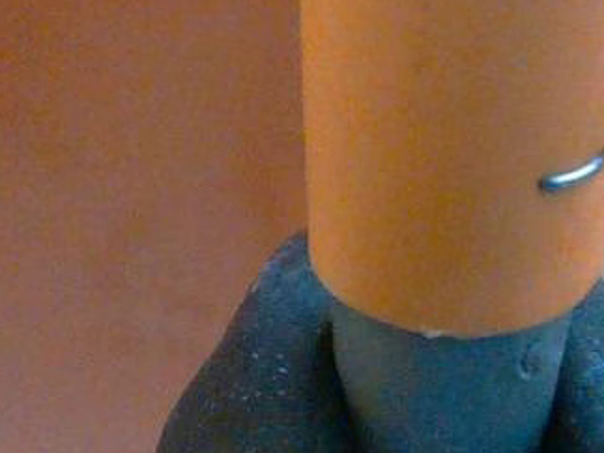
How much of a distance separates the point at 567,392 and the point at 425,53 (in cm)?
3.3

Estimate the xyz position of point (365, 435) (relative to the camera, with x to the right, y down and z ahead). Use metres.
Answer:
(0.006, 0.019, 0.068)

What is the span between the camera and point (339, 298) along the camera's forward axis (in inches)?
2.42

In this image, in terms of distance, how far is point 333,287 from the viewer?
0.062 meters

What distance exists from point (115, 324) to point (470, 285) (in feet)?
2.691

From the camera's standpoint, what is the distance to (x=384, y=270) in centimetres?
5.7

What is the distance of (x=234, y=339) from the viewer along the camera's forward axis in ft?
0.236

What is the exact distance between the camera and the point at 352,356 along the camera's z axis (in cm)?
6.4

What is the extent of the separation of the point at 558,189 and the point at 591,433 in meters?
0.022

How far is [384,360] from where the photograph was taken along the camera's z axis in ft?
0.202

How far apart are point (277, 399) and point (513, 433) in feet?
0.066

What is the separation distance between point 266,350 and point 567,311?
0.026 meters

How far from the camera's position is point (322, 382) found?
0.067 meters

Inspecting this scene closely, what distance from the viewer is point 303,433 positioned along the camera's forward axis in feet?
0.205

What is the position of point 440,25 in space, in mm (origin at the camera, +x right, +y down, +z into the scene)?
(10, -14, 54)

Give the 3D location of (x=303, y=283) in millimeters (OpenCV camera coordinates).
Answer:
(0, 5, 74)

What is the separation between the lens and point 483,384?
0.060 meters
